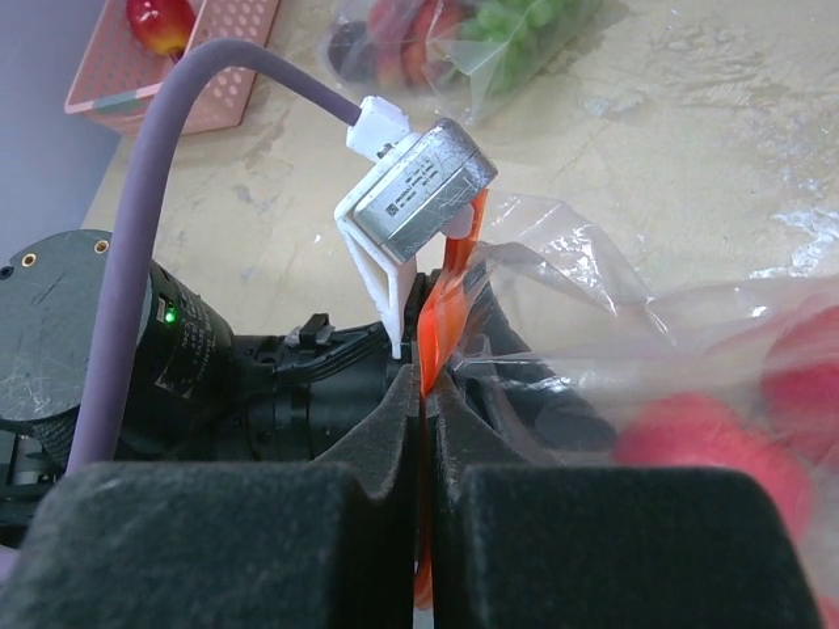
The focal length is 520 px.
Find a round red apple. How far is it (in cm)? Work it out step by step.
Position in the image: (800, 380)
Edge pixels: (799, 324), (799, 452)
Size in the image = 452 - 324 = 128 px
Real size: about 6.5 cm
Depth = focal length * real size / size in the image = 520 * 6.5 / 128 = 26.4 cm
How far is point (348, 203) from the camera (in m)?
0.156
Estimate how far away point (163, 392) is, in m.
0.146
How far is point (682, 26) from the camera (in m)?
0.344
